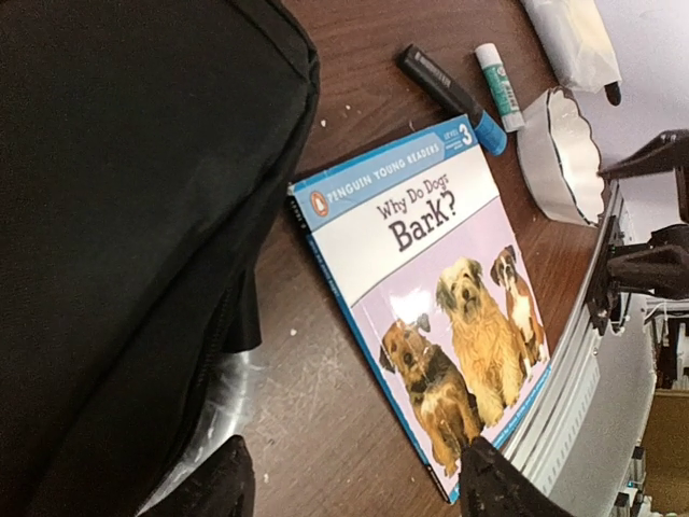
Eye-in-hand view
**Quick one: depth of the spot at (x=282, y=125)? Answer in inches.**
Approx. 4.5 in

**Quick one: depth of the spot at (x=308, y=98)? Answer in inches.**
Approx. 4.8 in

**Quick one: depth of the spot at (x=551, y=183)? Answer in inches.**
Approx. 10.6 in

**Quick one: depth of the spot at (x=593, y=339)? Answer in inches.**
Approx. 14.6 in

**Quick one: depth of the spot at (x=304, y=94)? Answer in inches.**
Approx. 4.7 in

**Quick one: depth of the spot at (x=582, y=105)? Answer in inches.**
Approx. 17.3 in

